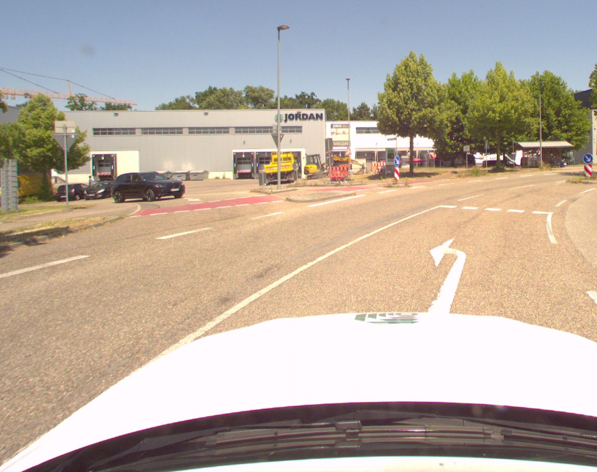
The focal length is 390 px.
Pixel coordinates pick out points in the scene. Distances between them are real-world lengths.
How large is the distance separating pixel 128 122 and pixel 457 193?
2472 inches

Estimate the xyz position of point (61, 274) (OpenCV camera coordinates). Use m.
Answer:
(-3.18, 0.44, 6.44)

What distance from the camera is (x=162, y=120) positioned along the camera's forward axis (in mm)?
66372

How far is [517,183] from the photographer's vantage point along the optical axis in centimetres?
2079

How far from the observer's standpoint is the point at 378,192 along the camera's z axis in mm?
17900

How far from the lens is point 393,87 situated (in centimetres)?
2944

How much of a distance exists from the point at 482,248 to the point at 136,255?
5.95 metres

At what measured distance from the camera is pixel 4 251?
8342 millimetres

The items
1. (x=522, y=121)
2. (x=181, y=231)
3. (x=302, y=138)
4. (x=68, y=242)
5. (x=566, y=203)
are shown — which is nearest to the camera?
(x=68, y=242)

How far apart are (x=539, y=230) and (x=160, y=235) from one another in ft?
27.7

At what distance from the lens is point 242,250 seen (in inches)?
291

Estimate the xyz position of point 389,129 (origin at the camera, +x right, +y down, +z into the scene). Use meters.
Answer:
(7.23, -8.24, 29.45)

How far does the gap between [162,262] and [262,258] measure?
1551mm

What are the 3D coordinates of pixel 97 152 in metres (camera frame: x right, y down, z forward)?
(-30.91, -13.57, 68.52)

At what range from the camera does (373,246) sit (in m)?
7.29

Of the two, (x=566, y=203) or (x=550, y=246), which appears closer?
(x=550, y=246)

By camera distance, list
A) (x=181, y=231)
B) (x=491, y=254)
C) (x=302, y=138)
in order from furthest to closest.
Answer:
(x=302, y=138), (x=181, y=231), (x=491, y=254)

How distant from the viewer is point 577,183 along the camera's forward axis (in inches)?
779

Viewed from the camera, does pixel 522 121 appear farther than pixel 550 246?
Yes

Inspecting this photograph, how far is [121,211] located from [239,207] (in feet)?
15.3

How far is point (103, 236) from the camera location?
969cm

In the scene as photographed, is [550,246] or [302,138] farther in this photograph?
[302,138]

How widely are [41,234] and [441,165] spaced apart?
140 feet
